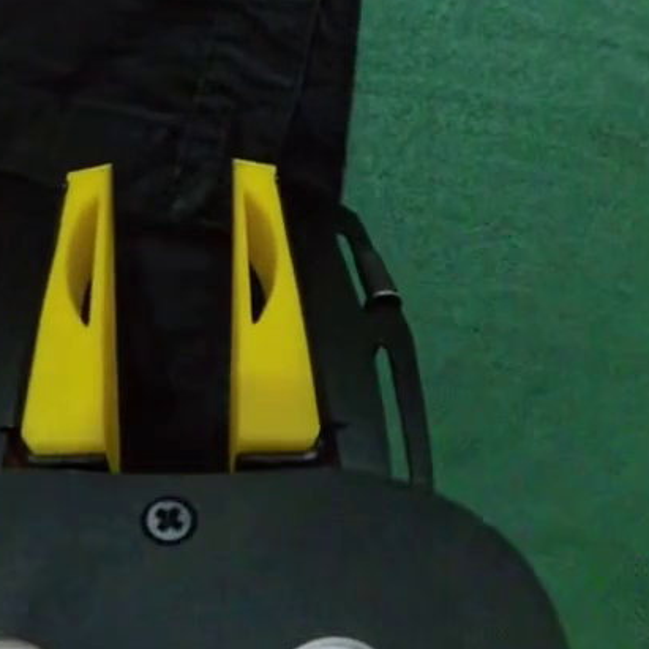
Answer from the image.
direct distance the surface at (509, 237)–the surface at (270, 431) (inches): 6.1
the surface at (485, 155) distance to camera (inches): 7.2
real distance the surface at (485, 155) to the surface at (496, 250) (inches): 1.6
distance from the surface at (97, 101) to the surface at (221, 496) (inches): 7.5
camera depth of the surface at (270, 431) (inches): 2.8
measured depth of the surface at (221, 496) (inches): 2.2
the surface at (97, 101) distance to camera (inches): 6.6
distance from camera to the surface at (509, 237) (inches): 7.4
